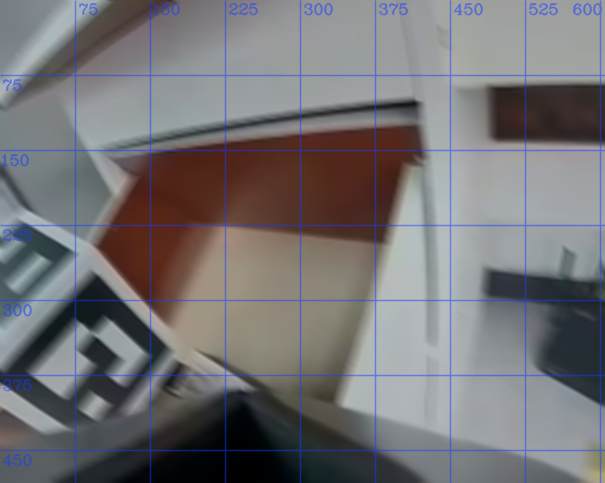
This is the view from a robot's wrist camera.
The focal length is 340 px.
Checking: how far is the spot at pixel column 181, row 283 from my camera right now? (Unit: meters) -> Depth: 0.36 meters.
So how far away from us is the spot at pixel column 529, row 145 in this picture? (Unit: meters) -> It's 0.51 meters away.
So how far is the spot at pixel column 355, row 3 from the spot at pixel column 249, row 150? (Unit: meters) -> approx 0.12 meters
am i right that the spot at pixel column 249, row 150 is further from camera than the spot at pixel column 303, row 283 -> No
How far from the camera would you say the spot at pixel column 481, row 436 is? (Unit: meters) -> It's 0.60 meters away.
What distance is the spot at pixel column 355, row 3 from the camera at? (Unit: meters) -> Somewhere near 0.12 meters.
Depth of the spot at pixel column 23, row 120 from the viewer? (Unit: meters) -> Around 0.48 meters.
